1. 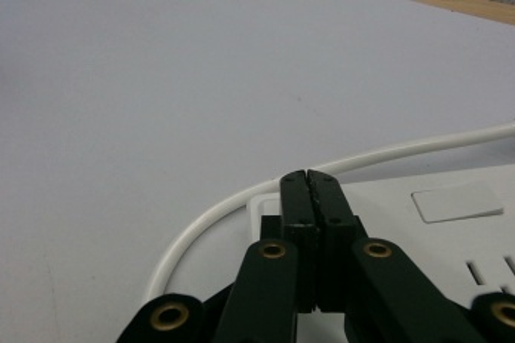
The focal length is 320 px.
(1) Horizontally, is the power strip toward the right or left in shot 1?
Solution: right
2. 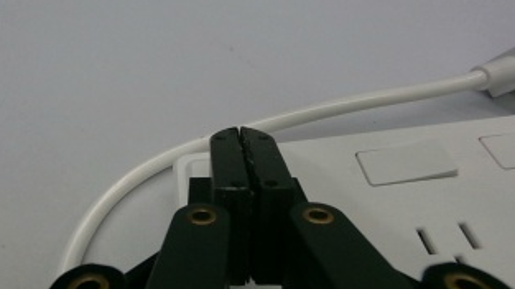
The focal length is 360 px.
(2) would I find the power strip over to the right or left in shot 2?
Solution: right
